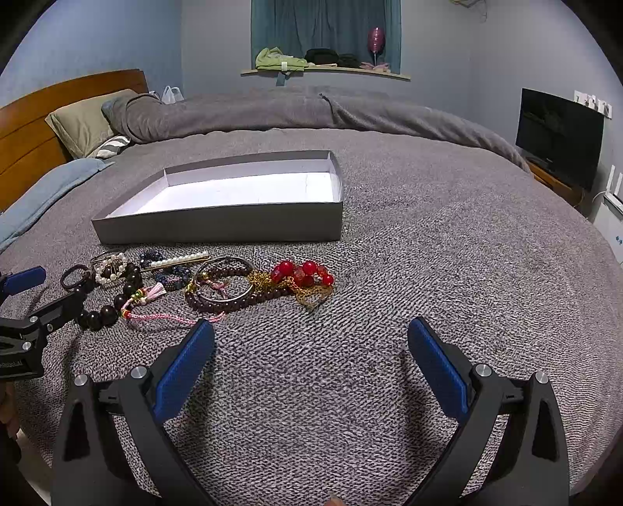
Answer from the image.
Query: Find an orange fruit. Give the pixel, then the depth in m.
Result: No orange fruit in view, so I can't say.
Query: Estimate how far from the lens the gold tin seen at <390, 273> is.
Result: This image doesn't seem to have a gold tin in it.
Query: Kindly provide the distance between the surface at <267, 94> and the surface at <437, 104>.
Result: about 1.850 m
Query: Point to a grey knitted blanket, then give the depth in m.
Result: <428, 241>, 0.197 m
